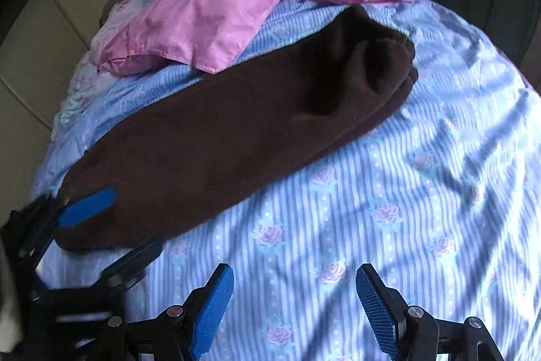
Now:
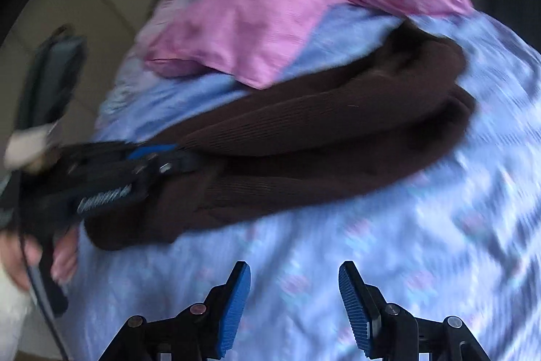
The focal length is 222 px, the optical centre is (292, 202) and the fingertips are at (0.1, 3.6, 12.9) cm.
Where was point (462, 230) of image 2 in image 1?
[416, 168]
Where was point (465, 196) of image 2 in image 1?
[414, 142]
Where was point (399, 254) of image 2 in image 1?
[362, 193]
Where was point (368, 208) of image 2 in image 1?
[329, 160]
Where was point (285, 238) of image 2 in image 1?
[255, 194]
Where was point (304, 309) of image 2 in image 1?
[283, 256]
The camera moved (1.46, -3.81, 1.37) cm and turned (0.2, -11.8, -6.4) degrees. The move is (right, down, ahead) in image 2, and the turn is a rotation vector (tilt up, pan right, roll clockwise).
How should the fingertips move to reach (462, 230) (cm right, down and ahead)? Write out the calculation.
In image 1: (416, 168)
Lens distortion: too large to triangulate
Estimated depth ≈ 13.7 cm
Right of the camera ≈ 13.5 cm
Down from the camera ≈ 2.2 cm
From the fingertips = (right, down, depth) − fingertips = (13.5, 2.2, 13.7) − (0.1, 3.6, 12.9) = (13.4, -1.4, 0.8) cm
Between the fingers? no
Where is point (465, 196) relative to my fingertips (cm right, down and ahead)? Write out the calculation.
In image 1: (414, 142)
Lens distortion: too large to triangulate
Estimated depth ≈ 14.3 cm
Right of the camera ≈ 14.3 cm
Down from the camera ≈ -0.5 cm
From the fingertips = (right, down, depth) − fingertips = (14.3, -0.5, 14.3) − (0.1, 3.6, 12.9) = (14.2, -4.1, 1.4) cm
Between the fingers? no
